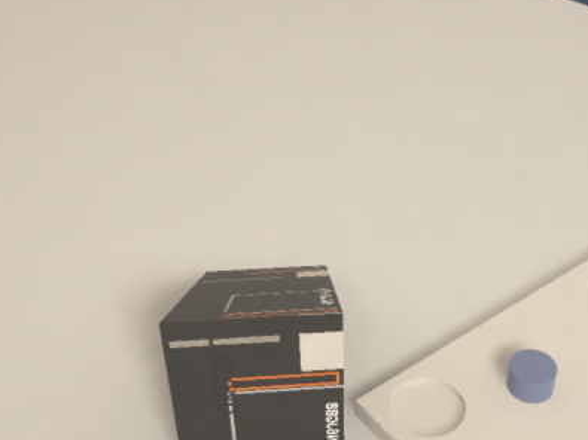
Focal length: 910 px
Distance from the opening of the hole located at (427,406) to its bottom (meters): 0.004 meters
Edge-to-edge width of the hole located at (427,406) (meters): 0.033 meters
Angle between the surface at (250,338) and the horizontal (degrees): 90°
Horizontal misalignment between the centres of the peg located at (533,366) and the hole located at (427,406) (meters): 0.048 meters
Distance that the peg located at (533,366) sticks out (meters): 0.012 meters
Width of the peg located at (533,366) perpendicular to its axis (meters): 0.021 meters
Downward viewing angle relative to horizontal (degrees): 37°
